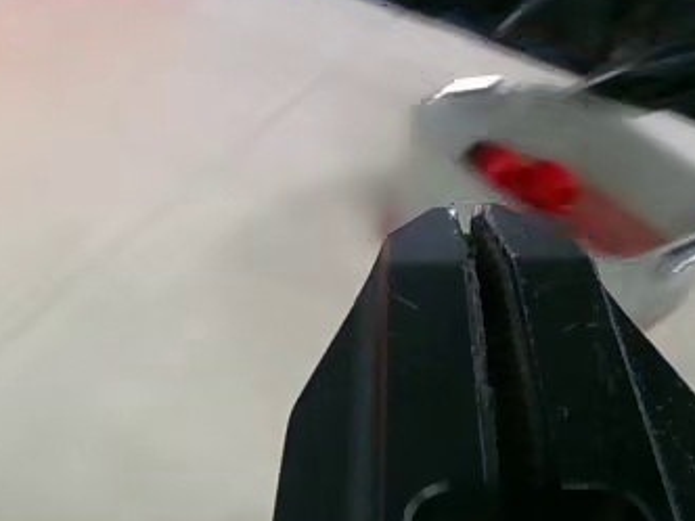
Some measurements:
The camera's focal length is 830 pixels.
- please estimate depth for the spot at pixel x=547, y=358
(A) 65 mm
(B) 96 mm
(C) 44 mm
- (A)
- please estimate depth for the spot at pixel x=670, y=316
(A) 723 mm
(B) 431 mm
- (B)
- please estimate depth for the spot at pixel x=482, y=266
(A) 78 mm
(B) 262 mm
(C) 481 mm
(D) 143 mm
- (A)
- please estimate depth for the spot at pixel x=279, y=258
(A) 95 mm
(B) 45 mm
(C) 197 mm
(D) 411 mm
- (D)
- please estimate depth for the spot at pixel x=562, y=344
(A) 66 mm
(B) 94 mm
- (A)
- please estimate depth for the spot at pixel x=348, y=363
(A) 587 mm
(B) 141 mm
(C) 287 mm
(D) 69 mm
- (D)
